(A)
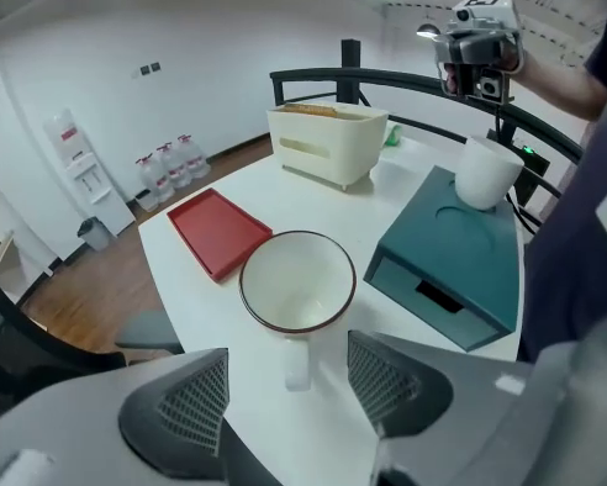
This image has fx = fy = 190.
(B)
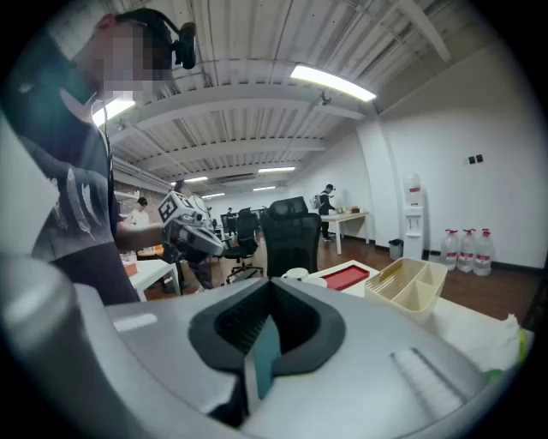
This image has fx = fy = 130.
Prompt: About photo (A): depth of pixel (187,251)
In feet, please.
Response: Estimated at 0.8 feet.

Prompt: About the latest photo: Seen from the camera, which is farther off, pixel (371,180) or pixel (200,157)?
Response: Pixel (200,157) is further.

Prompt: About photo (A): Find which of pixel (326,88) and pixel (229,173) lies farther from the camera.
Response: It would be pixel (326,88).

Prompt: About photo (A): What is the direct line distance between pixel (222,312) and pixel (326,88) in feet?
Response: roughly 12.1 feet

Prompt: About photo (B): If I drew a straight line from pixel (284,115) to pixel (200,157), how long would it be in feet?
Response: Best guess: 7.3 feet.

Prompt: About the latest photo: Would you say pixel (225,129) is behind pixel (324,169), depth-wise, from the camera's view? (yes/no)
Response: No.

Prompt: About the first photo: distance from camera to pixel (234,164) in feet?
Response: I'd estimate 7.3 feet.

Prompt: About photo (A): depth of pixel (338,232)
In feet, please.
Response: Estimated at 0.9 feet.

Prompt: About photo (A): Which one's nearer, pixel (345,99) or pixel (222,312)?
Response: Pretty sure it's pixel (222,312).

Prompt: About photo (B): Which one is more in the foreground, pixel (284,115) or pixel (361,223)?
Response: Pixel (284,115), I think.

